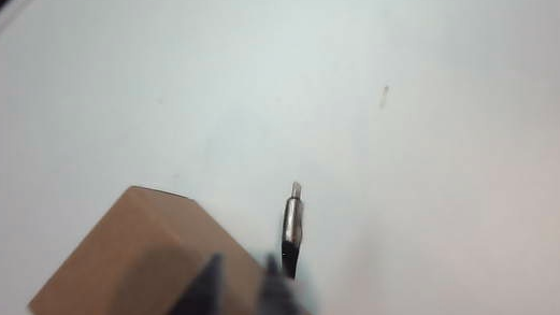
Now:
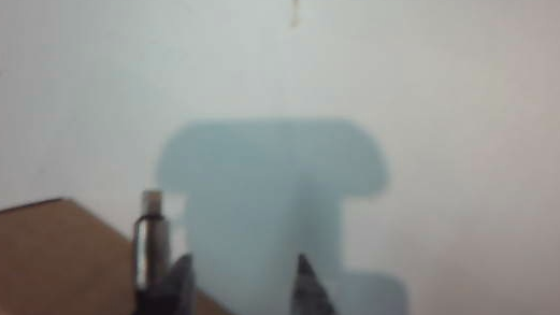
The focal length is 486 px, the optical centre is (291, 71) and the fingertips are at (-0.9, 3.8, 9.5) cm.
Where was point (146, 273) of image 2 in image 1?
[292, 231]
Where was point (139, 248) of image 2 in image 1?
[289, 214]
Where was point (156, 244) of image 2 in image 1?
[298, 215]
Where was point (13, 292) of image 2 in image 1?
[185, 234]
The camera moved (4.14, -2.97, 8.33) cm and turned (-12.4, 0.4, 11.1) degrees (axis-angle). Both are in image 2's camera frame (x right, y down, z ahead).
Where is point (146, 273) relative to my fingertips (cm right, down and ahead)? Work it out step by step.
Match in image 1: (292, 231)
Lens distortion: small
Without the rotation = (292, 231) rotated by (12.4, -0.4, -11.1) degrees = (308, 118)
Shift in x = 308 − 146 = 162 px
Pixels from centre = 308 − 291 = 17 px
Depth = (focal length × move right − pixels from centre × move ahead) / shift = (486 × 4.14 − 17 × 8.33) / 162 = (2012.04 − 141.61) / 162 = 1870.43 / 162 = 11.5 cm
Right of the camera = (x − centre x) × depth / focal length = (146 − 291) × 11.5 / 486 = -3.4 cm
Down from the camera = (y − centre y) × depth / focal length = (273 − 71) × 11.5 / 486 = 4.8 cm
From the fingertips = (right, down, depth) − fingertips = (-3.4, 4.8, 11.5) − (-0.9, 3.8, 9.5) = (-2.5, 1.0, 2.0) cm
Between the fingers? no
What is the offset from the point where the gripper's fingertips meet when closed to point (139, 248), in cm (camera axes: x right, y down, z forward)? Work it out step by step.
Match in image 1: (289, 214)
Lens distortion: small
Without the rotation = (289, 214) rotated by (12.4, -0.4, -11.1) degrees = (302, 104)
Shift in x = 302 − 139 = 163 px
Pixels from centre = 302 − 291 = 11 px
Depth = (focal length × move right − pixels from centre × move ahead) / shift = (486 × 4.14 − 11 × 8.33) / 163 = (2012.04 − 91.63) / 163 = 1920.41 / 163 = 11.8 cm
Right of the camera = (x − centre x) × depth / focal length = (139 − 291) × 11.8 / 486 = -3.7 cm
Down from the camera = (y − centre y) × depth / focal length = (248 − 71) × 11.8 / 486 = 4.3 cm
From the fingertips = (right, down, depth) − fingertips = (-3.7, 4.3, 11.8) − (-0.9, 3.8, 9.5) = (-2.8, 0.5, 2.3) cm
Between the fingers? no
